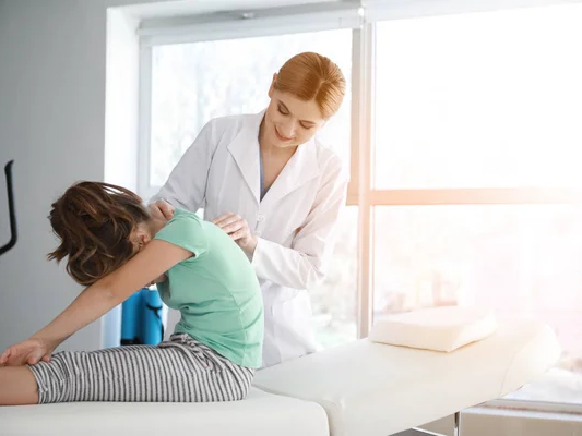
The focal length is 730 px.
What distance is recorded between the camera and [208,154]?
215 centimetres

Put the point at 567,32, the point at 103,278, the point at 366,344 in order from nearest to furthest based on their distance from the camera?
the point at 103,278, the point at 366,344, the point at 567,32

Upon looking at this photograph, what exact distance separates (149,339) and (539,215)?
5.90 ft

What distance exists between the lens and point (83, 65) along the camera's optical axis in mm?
3392

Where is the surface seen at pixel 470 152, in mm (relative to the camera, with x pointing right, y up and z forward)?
(766, 283, 3102)

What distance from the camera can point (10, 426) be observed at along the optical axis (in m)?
1.21

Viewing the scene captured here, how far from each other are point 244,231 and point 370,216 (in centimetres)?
146

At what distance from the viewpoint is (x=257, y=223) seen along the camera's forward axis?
6.84 feet

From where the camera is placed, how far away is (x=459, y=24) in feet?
10.3

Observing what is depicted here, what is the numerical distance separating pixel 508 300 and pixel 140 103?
199 cm

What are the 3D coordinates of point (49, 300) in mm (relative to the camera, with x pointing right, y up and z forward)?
(-1122, -384, 3407)

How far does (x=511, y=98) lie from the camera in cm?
305

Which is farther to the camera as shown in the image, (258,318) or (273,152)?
(273,152)

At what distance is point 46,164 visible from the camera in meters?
3.45

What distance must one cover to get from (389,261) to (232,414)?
76.1 inches

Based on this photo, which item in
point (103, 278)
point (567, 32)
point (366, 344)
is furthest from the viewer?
point (567, 32)

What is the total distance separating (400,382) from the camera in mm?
1637

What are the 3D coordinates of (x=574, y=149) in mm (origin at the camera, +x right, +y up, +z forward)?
(1157, 278, 2947)

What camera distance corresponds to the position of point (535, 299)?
3.02 meters

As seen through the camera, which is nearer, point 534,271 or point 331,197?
point 331,197

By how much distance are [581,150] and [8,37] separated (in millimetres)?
2701

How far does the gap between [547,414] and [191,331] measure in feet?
6.24
